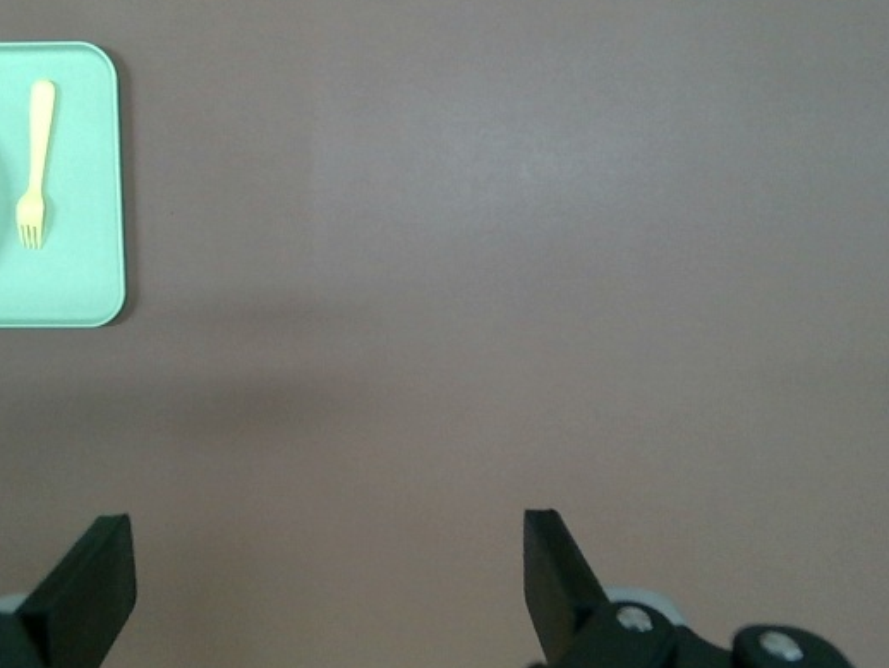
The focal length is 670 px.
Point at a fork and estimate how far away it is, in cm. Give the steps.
Pixel: (43, 95)
Edge pixels: (27, 248), (41, 80)
Span in the image = √((41 − 27)² + (248 − 80)²) = 169 px
Actual span ≈ 15.7 cm
Depth = focal length × actual span / span in the image = 670 × 15.7 / 169 = 62.2 cm
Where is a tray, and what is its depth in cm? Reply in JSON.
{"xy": [66, 284], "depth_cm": 63.3}
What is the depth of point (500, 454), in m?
0.64
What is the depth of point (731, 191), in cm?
61.7
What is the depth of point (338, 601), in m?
0.66
